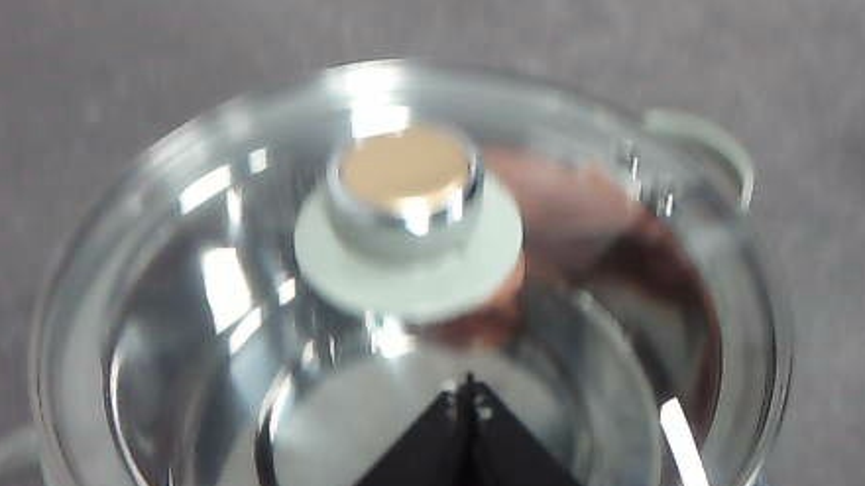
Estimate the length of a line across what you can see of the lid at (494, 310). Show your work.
Physical size ≈ 24.2 cm
Opposite edges: (35, 334), (771, 296)
Apparent size = √((771 − 35)² + (334 − 296)²) = 737 px
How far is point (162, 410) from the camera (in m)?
0.320
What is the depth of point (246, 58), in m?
0.616
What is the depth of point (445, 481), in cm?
10.1
